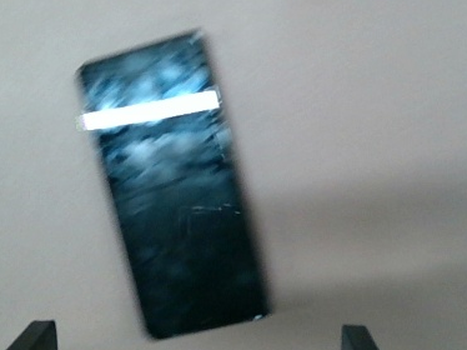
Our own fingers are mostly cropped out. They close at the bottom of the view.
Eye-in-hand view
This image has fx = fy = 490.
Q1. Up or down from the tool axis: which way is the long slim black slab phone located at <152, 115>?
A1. Shift up.

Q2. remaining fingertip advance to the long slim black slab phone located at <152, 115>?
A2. About 11.2 centimeters, forward only.

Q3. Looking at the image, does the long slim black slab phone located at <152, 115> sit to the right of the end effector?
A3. No.

